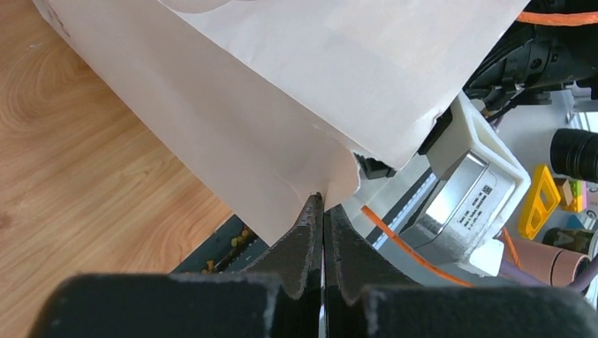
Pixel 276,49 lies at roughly 119 mm from the camera.
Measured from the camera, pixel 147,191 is 327 mm away.
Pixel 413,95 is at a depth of 115 mm.
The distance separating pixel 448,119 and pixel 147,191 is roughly 252 mm.
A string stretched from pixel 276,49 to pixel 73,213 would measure 254 mm.
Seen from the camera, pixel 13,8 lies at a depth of 272 mm.
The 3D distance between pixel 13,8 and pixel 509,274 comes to 599 mm.
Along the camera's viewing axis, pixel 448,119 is 171 mm out.
